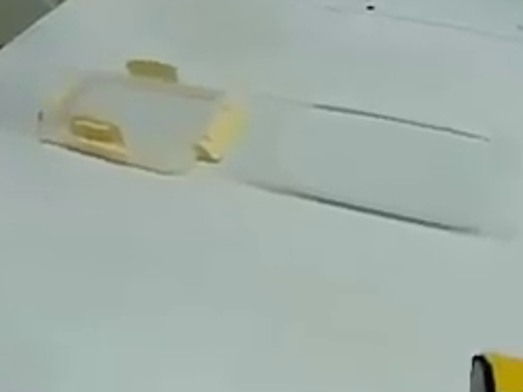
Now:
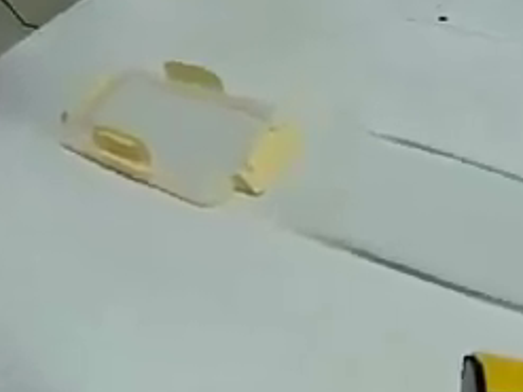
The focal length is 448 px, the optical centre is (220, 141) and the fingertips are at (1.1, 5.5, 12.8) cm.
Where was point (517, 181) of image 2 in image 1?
[449, 132]
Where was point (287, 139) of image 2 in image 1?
[239, 116]
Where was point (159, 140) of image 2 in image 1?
[129, 126]
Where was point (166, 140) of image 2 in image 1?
[134, 126]
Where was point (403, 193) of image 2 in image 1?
[344, 149]
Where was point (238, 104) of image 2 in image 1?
[194, 93]
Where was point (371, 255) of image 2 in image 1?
[318, 198]
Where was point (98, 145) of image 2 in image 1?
[75, 134]
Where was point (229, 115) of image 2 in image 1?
[187, 102]
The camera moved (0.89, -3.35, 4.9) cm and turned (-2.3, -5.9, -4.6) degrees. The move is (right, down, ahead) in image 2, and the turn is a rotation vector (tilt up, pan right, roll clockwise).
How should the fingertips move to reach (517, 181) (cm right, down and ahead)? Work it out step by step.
In image 1: (449, 132)
Lens distortion: too large to triangulate
Depth by eye ≈ 27.5 cm
Right of the camera ≈ 21.8 cm
Down from the camera ≈ 2.9 cm
From the fingertips = (right, down, depth) − fingertips = (21.8, 2.9, 27.5) − (1.1, 5.5, 12.8) = (20.7, -2.6, 14.7) cm
Between the fingers? no
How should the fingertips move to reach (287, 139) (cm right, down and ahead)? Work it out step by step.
In image 1: (239, 116)
Lens distortion: small
Corrected for the turn = (239, 116) rotated by (2.3, 5.9, 4.6) degrees = (288, 101)
Parallax in y = 101 − 139 = -38 px
Pixels from centre = 101 − 141 = -40 px
Depth = (focal length × move down − pixels from centre × move ahead) ÷ parallax = (448 × (-3.35) − (-40) × 4.9) ÷ (-38) = (-1500.8 − (-196)) ÷ (-38) = -1304.8 ÷ (-38) = 34.3 cm
Right of the camera = (x − centre x) × depth ÷ focal length = (287 − 220) × 34.3 ÷ 448 = 5.1 cm
Down from the camera = (y − centre y) × depth ÷ focal length = (139 − 141) × 34.3 ÷ 448 = -0.2 cm
From the fingertips = (right, down, depth) − fingertips = (5.1, -0.2, 34.3) − (1.1, 5.5, 12.8) = (4.0, -5.7, 21.5) cm
Between the fingers? no
